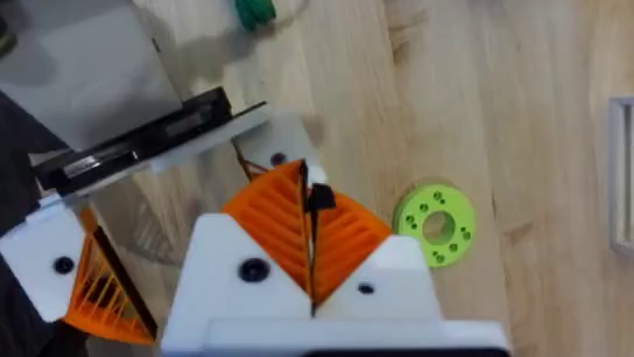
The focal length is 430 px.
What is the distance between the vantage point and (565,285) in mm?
525

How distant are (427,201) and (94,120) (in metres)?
0.339

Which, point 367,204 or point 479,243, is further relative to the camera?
point 479,243

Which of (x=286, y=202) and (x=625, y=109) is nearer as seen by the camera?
(x=286, y=202)

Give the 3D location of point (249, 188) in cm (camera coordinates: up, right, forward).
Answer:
(-0.4, -2.8, 17.6)

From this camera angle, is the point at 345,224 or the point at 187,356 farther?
the point at 345,224

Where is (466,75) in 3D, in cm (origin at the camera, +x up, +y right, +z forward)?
(11.1, 16.0, 45.9)

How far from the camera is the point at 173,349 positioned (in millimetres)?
119

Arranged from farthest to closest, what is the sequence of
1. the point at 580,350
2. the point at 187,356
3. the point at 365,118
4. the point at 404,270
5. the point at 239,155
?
the point at 580,350 → the point at 365,118 → the point at 239,155 → the point at 404,270 → the point at 187,356

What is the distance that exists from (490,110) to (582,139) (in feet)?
0.412

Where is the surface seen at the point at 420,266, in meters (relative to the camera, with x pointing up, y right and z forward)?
(-0.032, 0.037, 0.157)

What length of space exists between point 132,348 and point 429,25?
445mm

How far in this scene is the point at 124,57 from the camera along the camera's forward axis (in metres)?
0.166

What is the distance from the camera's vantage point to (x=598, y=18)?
0.486 metres

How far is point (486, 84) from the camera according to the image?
46.6cm

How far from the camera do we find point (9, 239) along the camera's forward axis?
21.8cm

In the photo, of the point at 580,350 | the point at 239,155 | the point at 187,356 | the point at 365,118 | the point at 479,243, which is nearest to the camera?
the point at 187,356

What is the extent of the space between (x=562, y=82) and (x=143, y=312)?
48.3 cm

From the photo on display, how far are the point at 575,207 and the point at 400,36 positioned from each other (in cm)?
29.2

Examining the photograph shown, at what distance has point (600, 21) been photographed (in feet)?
1.599

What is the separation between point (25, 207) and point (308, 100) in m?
1.079

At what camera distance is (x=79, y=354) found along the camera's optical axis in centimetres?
36.3

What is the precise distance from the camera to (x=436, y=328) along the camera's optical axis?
0.360 ft
